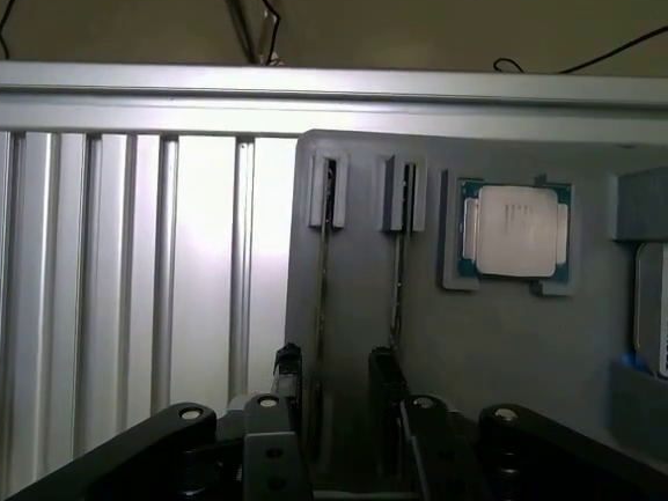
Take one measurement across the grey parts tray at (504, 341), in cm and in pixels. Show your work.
Real size: about 17.0 cm
Opposite edges: (287, 304), (630, 320)
Size in pixels = sqrt((630 - 287)^2 + (320 - 304)^2) = 343 px
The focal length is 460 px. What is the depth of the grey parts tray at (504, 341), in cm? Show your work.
Distance = focal length * real size / size in pixels = 460 * 17.0 / 343 = 22.8 cm
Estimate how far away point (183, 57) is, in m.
1.066
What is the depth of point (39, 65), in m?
0.228
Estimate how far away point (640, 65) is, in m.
1.046
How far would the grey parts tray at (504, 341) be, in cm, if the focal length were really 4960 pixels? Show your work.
Distance = focal length * real size / size in pixels = 4960 * 17.0 / 343 = 245.8 cm
